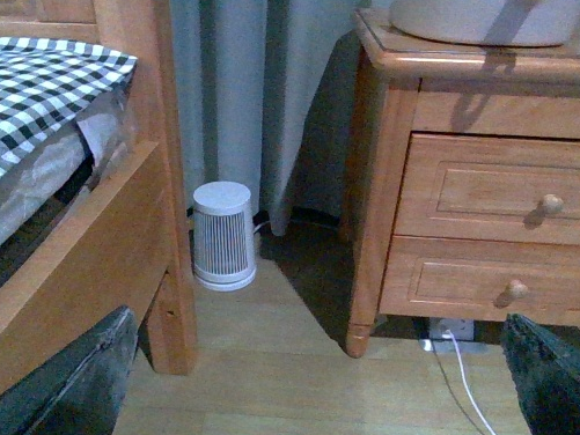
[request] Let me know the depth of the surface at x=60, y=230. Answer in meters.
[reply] 0.341 m.
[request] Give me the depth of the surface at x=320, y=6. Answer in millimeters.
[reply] 842 mm.
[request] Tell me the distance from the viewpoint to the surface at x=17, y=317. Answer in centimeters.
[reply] 26.0 cm.
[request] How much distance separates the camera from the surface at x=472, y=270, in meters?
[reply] 0.651 m.
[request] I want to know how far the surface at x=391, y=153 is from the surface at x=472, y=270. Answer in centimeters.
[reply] 21.8 cm.
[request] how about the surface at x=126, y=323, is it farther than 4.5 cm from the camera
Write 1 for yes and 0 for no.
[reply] 1
